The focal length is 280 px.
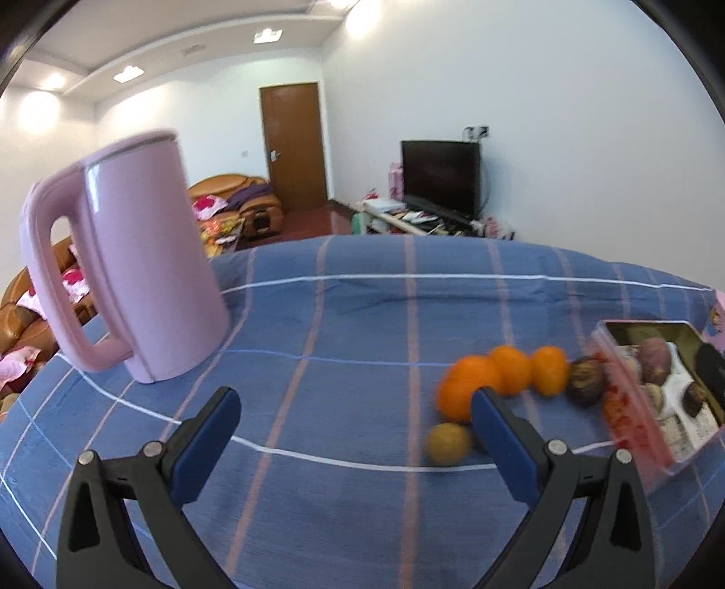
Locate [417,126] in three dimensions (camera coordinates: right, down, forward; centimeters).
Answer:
(47.5, -139.1, 173.1)

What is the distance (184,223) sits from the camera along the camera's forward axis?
0.665 ft

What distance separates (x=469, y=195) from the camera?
4.379 feet

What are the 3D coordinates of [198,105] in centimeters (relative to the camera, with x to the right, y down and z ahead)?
(-217.6, -286.0, 262.4)

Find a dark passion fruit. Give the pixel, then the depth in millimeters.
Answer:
(585, 381), 150 millimeters

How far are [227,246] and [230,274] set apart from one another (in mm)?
1442

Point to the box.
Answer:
[635, 435]

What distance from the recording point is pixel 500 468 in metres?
0.074

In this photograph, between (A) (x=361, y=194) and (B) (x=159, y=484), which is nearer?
(B) (x=159, y=484)

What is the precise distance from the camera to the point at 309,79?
302.5cm

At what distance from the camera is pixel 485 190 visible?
137.0cm

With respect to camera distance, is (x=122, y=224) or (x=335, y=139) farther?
(x=335, y=139)

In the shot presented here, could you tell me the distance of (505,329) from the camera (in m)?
0.228

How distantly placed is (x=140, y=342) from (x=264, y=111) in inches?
165.09

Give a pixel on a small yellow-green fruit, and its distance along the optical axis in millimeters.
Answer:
(447,444), 136 millimeters

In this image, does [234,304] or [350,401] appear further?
[234,304]

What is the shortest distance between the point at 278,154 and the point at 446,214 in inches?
119.46

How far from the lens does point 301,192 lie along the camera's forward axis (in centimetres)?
384.0

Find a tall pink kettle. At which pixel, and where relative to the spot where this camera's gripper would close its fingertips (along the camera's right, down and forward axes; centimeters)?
(136, 272), offset (-17.1, -6.4, 3.7)

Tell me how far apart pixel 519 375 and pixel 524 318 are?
0.084m

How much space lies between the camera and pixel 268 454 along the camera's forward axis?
153 millimetres
